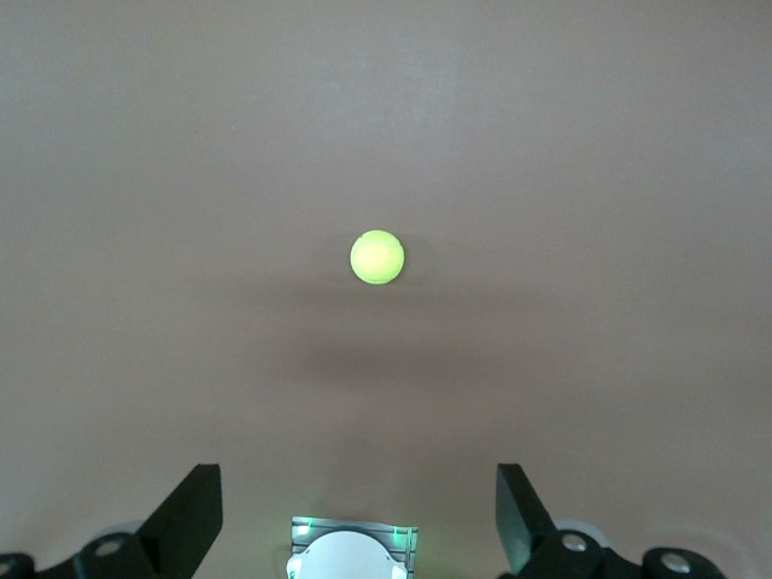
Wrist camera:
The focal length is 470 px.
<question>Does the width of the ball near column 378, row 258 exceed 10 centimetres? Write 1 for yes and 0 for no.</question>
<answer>0</answer>
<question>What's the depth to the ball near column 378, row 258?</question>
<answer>55.7 centimetres</answer>
